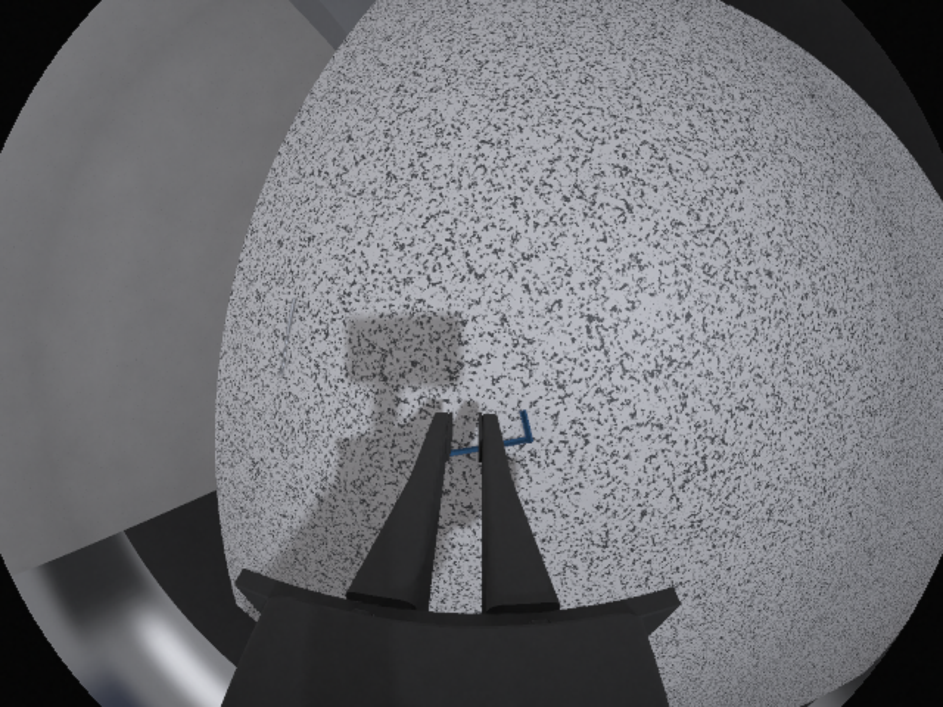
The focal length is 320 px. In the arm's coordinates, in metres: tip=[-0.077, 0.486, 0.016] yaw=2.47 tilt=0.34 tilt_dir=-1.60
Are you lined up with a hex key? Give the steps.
Hex key: at (510, 442)
Going straight down, the gripper lands at: (481, 405)
Gap right in the image ≈ 0.018 m
Gap up in the image ≈ -0.019 m
Image right, in the arm's axes = (cos(yaw), sin(yaw)) = (cos(2.47), sin(2.47)) = (-0.783, 0.622)
Image up, in the arm's axes = (-sin(yaw), cos(yaw)) = (-0.622, -0.783)
Move = gap right × image right + gap up × image up = 0.018 × (-0.783, 0.622) + (-0.019) × (-0.622, -0.783) = (-0.002, 0.026) m
Goal = tip + move = (-0.077, 0.486) + (-0.002, 0.026) = (-0.079, 0.512) m
Distance to move = √((-0.002)² + 0.026²) = 0.026 m
Lined up (within 0.02 m)? 0.026 ≥ 0.02, so no
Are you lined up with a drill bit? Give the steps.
Drill bit: at (288, 332)
Going straight down, the gripper lands at: (481, 405)
Gap right in the image ≈ -0.144 m
Gap up in the image ≈ 0.041 m
Image right, in the arm's axes = (cos(yaw), sin(yaw)) = (cos(2.47), sin(2.47)) = (-0.783, 0.622)
Image up, in the arm's axes = (-sin(yaw), cos(yaw)) = (-0.622, -0.783)
Move = gap right × image right + gap up × image up = -0.144 × (-0.783, 0.622) + 0.041 × (-0.622, -0.783) = (0.087, -0.122) m
Goal = tip + move = (-0.077, 0.486) + (0.087, -0.122) = (0.010, 0.364) m
Distance to move = √(0.087² + (-0.122)²) = 0.150 m
Lined up (within 0.02 m)? 0.150 ≥ 0.02, so no
